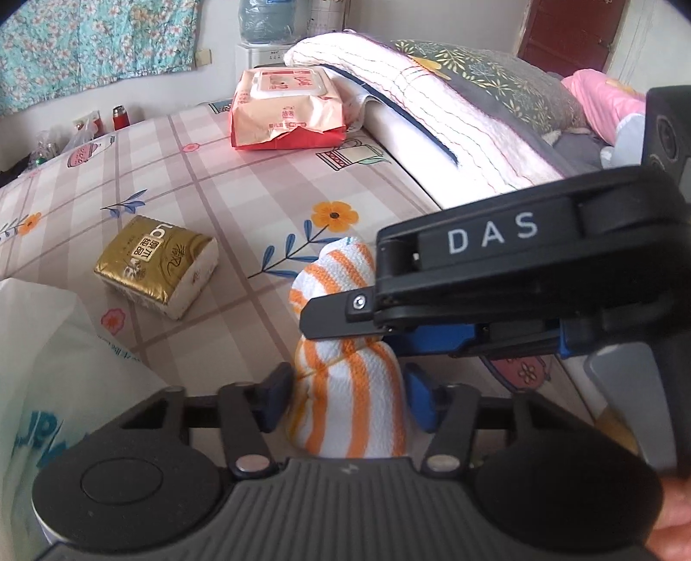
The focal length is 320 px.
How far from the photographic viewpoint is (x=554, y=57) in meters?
1.584

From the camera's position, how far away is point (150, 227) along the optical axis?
0.185 metres

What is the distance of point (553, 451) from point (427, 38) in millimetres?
2286

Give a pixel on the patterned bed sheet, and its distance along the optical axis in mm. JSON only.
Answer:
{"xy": [225, 202], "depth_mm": 261}

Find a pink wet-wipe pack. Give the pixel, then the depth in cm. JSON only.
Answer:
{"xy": [284, 112], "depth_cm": 27.9}

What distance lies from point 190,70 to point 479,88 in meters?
1.522

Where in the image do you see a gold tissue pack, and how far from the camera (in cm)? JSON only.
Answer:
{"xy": [159, 268], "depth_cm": 17.0}

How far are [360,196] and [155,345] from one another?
0.684 feet

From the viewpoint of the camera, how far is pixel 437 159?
0.280 metres

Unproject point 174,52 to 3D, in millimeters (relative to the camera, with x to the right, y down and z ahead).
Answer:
(-837, -1151, 1024)

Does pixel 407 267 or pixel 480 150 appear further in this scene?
pixel 480 150

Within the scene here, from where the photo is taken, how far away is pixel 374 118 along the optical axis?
0.329 meters

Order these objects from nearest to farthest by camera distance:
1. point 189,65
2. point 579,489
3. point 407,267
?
point 579,489 < point 407,267 < point 189,65

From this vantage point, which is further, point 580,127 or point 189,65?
point 189,65

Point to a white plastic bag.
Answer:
(52,367)

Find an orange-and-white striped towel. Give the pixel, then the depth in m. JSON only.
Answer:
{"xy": [350, 401], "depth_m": 0.131}

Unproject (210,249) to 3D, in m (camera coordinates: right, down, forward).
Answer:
(-0.089, -0.030, 0.190)

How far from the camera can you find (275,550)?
38 mm

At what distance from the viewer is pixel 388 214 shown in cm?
27.0

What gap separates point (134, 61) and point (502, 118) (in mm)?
1618

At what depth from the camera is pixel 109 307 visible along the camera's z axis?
0.604 feet

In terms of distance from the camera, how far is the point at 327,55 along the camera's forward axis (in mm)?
398
